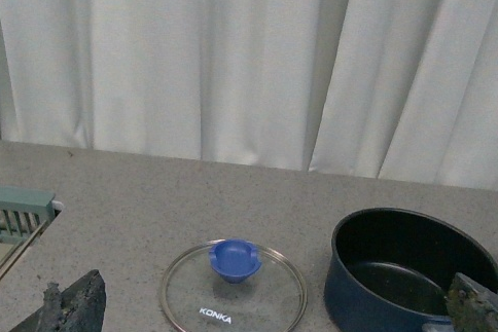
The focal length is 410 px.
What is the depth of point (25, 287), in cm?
47.3
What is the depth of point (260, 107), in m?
0.686
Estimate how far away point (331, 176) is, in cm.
73.2
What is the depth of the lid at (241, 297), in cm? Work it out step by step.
Physical span ≈ 16.5 cm
Edges: (164, 276), (301, 314)
Span in the image = √((301 − 164)² + (314 − 276)²) = 142 px
Distance = focal length × physical span ÷ span in the image = 410 × 16.5 ÷ 142 = 47.6 cm
